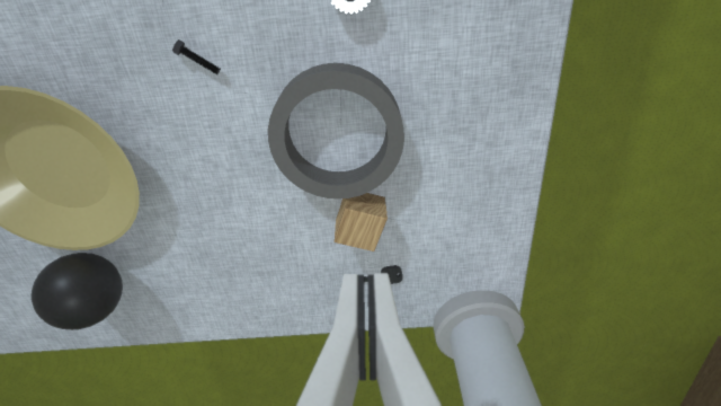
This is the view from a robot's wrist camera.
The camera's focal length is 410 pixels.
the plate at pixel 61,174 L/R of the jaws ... left
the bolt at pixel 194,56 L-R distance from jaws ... left by 0.12 m
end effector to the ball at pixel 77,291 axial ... 0.16 m
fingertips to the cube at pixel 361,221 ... 0.20 m
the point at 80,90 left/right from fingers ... left by 0.21 m
